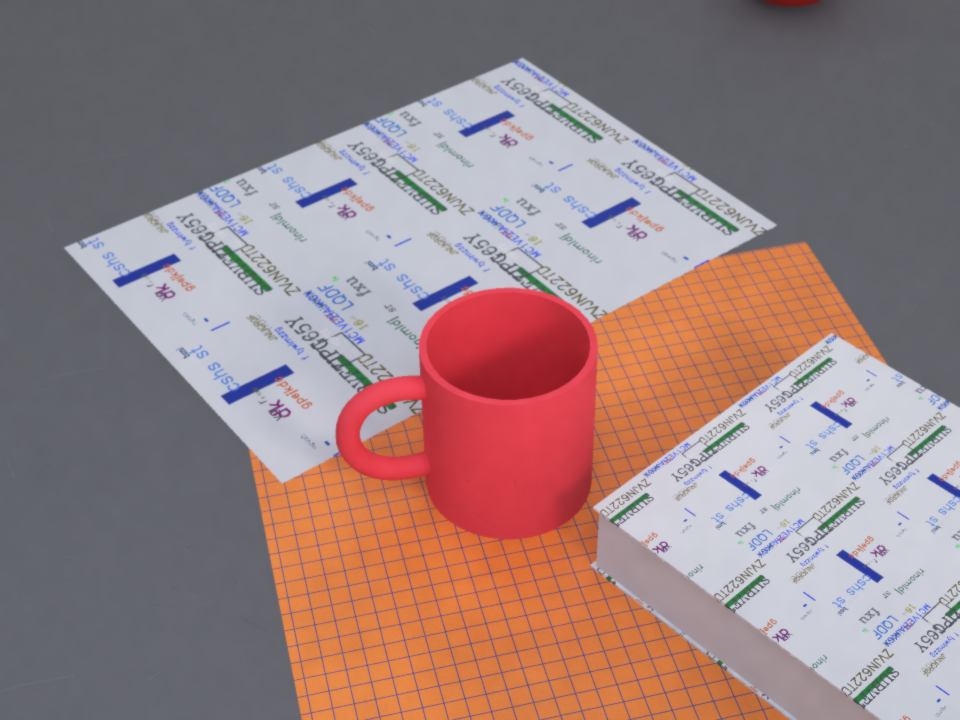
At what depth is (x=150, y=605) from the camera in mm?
622

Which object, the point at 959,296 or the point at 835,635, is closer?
the point at 835,635

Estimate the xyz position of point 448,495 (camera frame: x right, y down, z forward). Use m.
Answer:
(-0.013, 0.056, 0.642)

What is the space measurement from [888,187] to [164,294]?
379 mm

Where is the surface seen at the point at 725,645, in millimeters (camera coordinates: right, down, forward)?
(92, 107, 588)

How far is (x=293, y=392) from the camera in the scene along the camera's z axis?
71.3cm

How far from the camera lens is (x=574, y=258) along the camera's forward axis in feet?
2.571

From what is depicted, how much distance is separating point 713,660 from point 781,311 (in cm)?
21.4

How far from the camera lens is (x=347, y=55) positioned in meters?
0.934

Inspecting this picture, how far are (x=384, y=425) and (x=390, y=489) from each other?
3.9 centimetres

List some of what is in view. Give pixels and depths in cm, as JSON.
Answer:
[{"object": "mug", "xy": [494, 441], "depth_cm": 60.8}]

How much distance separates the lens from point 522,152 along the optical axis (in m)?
0.854

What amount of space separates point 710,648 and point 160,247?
36.0 centimetres

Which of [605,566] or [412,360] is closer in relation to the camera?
[605,566]

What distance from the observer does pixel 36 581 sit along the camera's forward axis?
2.074 feet

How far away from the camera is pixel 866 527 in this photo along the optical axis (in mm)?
600

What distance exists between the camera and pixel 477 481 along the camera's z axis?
626mm

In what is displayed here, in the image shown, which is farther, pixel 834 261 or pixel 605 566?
pixel 834 261
